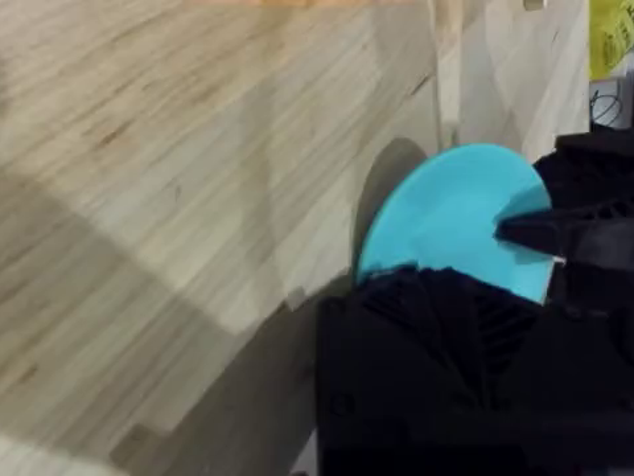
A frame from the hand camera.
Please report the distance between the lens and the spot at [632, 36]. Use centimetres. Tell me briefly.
Along the camera's viewing axis, the spot at [632, 36] is 144.9cm out.
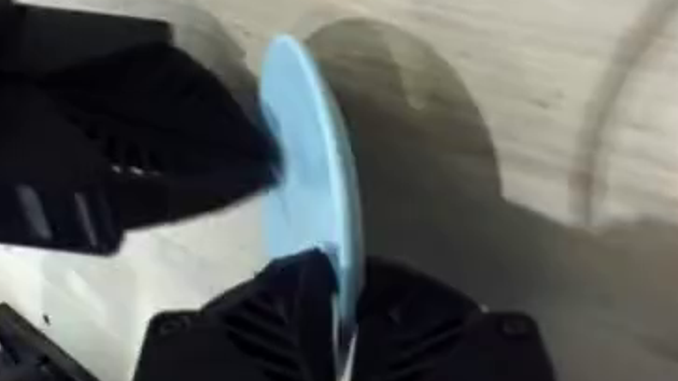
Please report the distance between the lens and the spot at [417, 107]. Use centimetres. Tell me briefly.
Along the camera's viewing axis, the spot at [417, 107] is 21.7cm out.
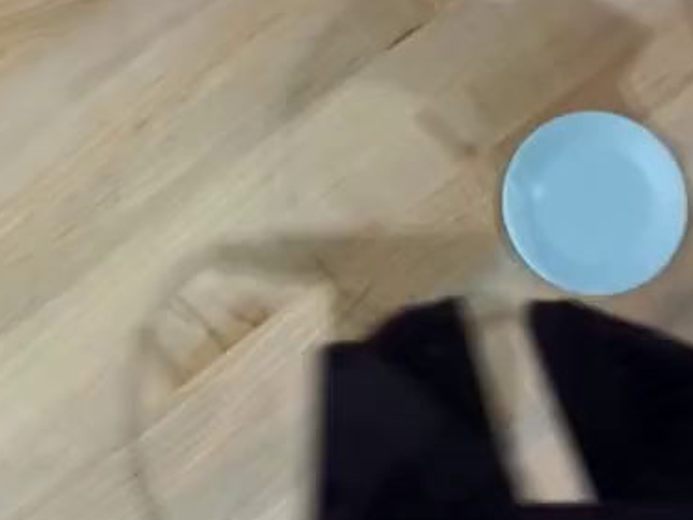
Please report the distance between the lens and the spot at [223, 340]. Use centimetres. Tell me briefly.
Along the camera's viewing axis, the spot at [223, 340] is 41.6cm out.
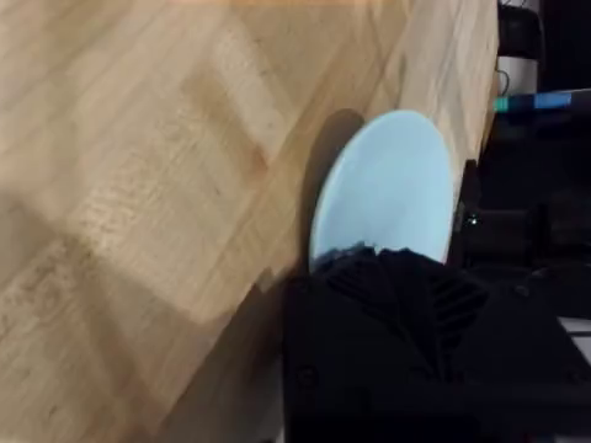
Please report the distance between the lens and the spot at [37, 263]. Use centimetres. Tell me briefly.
Along the camera's viewing axis, the spot at [37, 263] is 8.6cm out.
